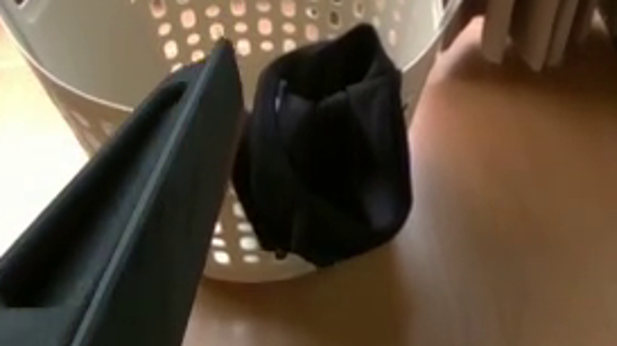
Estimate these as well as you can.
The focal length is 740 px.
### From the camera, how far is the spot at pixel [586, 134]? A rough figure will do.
About 1.15 m.

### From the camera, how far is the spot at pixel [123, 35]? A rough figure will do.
About 0.87 m.

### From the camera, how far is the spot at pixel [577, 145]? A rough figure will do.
About 1.13 m.

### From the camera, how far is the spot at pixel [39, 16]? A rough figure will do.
About 0.75 m.

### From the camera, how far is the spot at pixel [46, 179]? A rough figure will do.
About 1.03 m.

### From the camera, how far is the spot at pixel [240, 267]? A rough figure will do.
About 0.88 m.

